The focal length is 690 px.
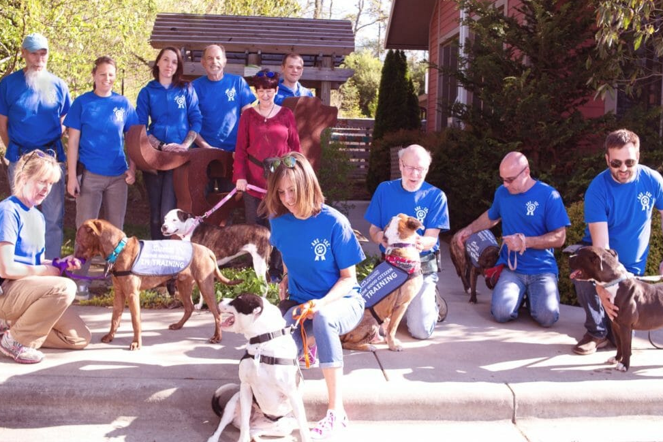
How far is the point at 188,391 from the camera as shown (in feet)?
14.0

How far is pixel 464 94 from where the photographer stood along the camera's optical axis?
13487mm

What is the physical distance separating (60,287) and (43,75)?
281 centimetres

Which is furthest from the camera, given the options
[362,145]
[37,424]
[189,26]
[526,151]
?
[362,145]

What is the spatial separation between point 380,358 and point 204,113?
339cm

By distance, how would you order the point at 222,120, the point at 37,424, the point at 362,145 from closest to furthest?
the point at 37,424 → the point at 222,120 → the point at 362,145

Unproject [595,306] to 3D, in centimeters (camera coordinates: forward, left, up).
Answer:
(520, -200, -65)

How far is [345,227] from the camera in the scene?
13.9 feet

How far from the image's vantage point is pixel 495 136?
896 centimetres

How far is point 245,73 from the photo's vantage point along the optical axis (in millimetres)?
11805

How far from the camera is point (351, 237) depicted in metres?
4.24

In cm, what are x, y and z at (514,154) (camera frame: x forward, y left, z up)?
(587, -156, 57)

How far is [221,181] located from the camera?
7200 millimetres

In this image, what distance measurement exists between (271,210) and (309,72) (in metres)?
8.69

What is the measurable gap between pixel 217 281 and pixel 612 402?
363cm

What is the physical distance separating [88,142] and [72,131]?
174 millimetres

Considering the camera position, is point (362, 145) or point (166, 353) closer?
point (166, 353)

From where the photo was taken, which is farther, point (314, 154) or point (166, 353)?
point (314, 154)

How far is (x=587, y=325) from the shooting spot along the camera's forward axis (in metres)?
5.24

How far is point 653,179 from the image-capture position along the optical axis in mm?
5160

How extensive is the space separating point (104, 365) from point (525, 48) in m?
6.38

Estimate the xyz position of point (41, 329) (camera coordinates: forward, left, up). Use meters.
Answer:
(4.61, 1.95, -0.73)

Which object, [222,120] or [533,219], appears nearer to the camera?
[533,219]
